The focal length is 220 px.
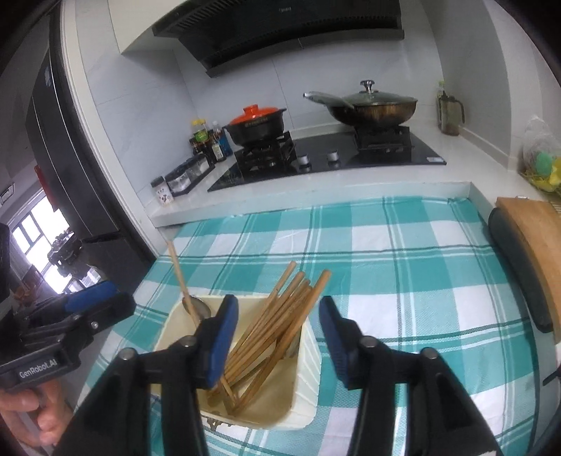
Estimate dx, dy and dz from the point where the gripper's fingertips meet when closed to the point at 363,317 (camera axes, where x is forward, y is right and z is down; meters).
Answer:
(0.151, 0.125, 0.072)

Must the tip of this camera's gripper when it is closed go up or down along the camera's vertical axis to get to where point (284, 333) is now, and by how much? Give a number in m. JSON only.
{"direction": "down", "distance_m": 0.049}

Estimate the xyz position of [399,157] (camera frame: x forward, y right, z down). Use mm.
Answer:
(505, 350, -242)

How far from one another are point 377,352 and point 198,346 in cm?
7.3

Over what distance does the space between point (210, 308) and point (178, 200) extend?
2.043ft

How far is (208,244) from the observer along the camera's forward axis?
54.7 centimetres

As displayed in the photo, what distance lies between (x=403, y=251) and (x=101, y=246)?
1364 millimetres

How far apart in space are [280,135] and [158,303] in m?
0.670

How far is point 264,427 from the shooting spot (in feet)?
0.370

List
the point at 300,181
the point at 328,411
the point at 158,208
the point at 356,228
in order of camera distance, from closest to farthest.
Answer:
the point at 328,411 → the point at 356,228 → the point at 300,181 → the point at 158,208

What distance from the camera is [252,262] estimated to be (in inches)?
17.38

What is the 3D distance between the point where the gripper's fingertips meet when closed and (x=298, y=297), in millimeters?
61

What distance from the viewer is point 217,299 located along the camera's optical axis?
229mm

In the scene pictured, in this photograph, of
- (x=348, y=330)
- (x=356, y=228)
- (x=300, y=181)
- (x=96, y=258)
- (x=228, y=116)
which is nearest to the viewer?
(x=348, y=330)

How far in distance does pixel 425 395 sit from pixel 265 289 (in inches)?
13.38

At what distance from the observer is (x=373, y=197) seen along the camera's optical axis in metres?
0.465

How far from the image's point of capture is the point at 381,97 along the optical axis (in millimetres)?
477

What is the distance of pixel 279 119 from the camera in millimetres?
675

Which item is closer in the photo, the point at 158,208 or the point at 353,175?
the point at 353,175

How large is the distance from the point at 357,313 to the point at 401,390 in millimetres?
136

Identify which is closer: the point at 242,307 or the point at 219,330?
the point at 219,330

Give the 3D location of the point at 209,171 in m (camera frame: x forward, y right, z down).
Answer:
(0.899, -0.303, -0.318)

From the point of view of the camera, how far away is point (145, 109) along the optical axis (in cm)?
64.5

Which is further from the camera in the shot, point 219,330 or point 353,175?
point 353,175

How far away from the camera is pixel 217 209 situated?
612mm

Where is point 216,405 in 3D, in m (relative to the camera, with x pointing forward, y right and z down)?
(0.227, -0.084, 0.226)

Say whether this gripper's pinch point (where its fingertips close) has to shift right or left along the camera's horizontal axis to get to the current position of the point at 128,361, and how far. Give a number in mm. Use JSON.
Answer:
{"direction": "left", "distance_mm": 60}
